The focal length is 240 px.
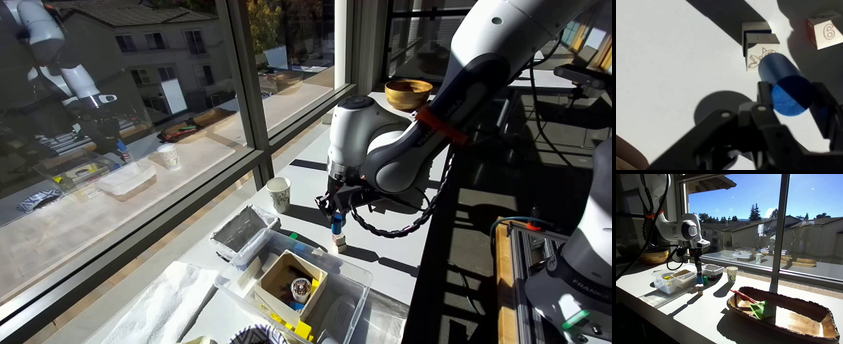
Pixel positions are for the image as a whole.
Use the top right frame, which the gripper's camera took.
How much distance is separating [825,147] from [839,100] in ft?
0.282

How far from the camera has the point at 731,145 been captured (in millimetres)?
119

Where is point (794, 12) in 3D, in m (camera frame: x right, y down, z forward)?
(0.072, -0.080, 0.265)

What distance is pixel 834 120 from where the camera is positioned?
0.125 meters

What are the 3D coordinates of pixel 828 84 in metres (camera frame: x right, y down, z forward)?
(0.129, -0.001, 0.312)

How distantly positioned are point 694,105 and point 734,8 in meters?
0.136

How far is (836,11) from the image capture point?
263 millimetres

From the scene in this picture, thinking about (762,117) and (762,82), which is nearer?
(762,117)

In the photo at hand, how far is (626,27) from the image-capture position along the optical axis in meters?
0.273

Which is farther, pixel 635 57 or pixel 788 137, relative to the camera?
pixel 635 57

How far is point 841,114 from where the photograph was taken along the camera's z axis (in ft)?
0.391

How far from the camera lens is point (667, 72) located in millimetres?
301

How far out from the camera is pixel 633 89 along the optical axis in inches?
12.32

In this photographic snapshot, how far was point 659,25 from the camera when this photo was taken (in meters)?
0.271

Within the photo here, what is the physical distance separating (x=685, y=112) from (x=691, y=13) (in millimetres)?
134

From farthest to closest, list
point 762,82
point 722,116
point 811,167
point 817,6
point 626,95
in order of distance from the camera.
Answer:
point 626,95
point 817,6
point 762,82
point 722,116
point 811,167

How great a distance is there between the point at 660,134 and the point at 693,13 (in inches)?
7.05
